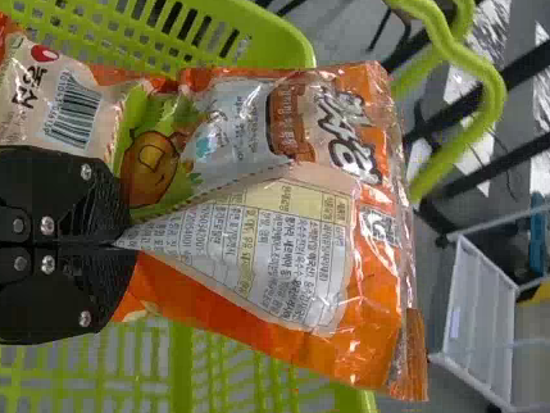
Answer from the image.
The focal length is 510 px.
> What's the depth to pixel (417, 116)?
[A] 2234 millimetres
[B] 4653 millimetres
[A]
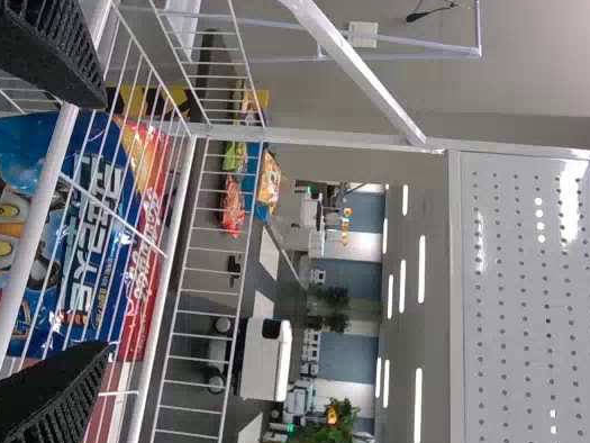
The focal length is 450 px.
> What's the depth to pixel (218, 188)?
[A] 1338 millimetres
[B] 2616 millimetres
[A]
